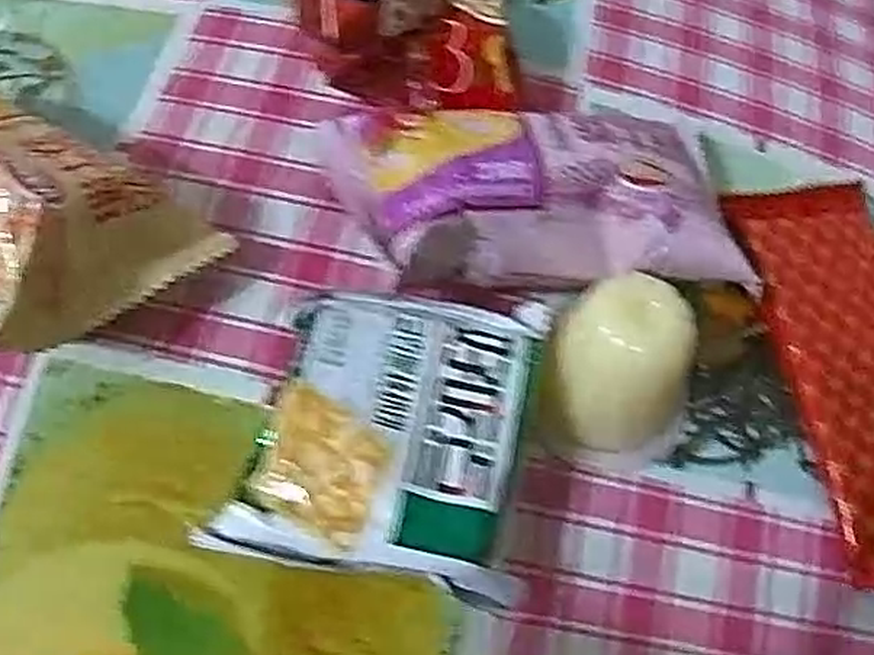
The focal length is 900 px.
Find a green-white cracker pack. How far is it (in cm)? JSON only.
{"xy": [391, 440], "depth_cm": 18.5}
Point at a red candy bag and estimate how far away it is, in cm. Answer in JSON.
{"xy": [398, 7], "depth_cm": 21.1}
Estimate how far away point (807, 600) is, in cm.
21.4
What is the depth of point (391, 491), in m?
0.180
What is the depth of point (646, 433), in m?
0.214
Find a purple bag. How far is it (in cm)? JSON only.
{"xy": [536, 196], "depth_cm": 20.1}
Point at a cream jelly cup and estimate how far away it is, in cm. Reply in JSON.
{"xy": [619, 357], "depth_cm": 19.4}
